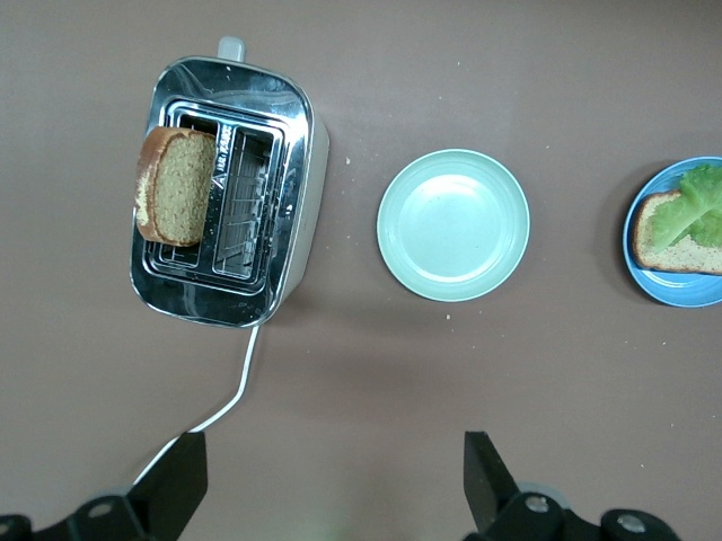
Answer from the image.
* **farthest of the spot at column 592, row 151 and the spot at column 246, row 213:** The spot at column 592, row 151.
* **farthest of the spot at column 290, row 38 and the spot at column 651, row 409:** The spot at column 651, row 409.
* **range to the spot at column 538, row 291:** 609 mm.
